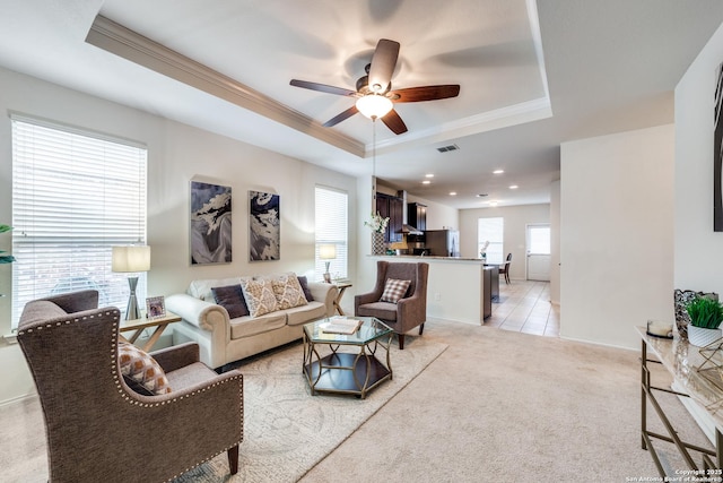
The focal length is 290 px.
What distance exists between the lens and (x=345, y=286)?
4453 millimetres

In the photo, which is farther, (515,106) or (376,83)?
(515,106)

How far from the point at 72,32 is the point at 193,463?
2.73m

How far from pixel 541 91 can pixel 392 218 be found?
4.07 metres

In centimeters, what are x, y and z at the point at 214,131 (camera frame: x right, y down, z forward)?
(-181, -135, 361)

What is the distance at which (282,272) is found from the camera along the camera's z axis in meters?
4.50

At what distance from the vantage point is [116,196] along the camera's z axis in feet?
9.57

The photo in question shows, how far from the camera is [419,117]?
11.8ft

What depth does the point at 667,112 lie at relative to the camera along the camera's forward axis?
2.92 meters

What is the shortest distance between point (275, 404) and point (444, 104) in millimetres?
3364

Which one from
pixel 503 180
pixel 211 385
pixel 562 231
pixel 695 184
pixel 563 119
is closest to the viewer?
pixel 211 385

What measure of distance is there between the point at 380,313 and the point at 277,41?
9.60ft

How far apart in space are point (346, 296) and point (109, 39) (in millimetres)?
4713

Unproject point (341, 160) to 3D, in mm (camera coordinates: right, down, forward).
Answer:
(-318, -1309, 4723)

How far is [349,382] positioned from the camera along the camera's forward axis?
98.3 inches

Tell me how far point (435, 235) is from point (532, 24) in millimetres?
5938

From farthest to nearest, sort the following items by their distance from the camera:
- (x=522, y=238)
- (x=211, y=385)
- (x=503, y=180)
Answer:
(x=522, y=238) > (x=503, y=180) > (x=211, y=385)

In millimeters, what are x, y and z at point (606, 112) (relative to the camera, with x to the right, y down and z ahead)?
(2471, -1301, 2965)

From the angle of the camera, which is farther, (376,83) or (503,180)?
(503,180)

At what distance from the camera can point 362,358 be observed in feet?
9.85

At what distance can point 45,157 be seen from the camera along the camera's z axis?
2518 millimetres

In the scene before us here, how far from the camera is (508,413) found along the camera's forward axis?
2182 millimetres

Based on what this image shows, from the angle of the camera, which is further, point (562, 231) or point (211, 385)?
point (562, 231)
